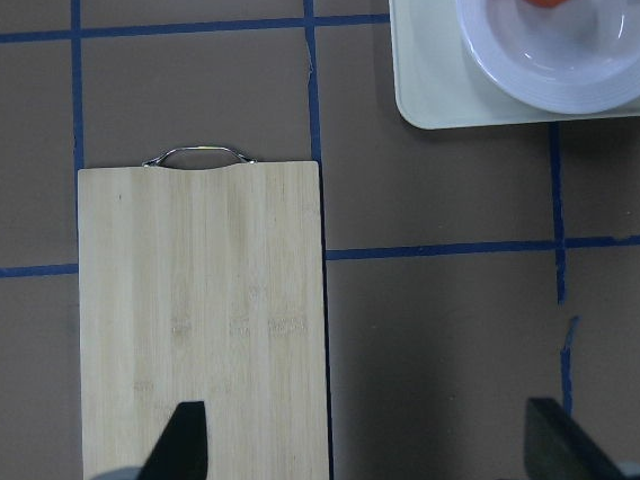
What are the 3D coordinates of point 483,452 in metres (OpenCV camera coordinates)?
(0.165, 0.214, 0.530)

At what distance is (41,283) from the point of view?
1.782ft

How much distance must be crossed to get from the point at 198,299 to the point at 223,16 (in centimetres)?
29.5

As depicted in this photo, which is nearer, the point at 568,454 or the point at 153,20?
the point at 568,454

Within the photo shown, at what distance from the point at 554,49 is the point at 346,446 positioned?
18.07 inches

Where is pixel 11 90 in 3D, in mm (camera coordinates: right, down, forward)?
(-326, -158, 546)

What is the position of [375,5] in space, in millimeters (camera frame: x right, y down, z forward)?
(58, -244, 539)

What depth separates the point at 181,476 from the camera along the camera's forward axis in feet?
0.400

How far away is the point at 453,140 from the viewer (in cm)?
53.6

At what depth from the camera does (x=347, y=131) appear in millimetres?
538

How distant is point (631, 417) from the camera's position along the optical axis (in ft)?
1.720

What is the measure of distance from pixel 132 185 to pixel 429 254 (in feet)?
1.030

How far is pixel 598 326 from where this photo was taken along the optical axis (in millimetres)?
526

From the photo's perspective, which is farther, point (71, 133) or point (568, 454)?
point (71, 133)

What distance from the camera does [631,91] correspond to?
20.50 inches

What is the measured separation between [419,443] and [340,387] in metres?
0.097

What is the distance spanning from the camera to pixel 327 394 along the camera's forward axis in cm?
53.5

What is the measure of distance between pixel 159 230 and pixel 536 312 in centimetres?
39.2

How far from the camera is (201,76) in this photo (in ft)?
1.777

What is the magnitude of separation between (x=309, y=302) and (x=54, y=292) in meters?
0.266

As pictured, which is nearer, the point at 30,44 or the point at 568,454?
the point at 568,454
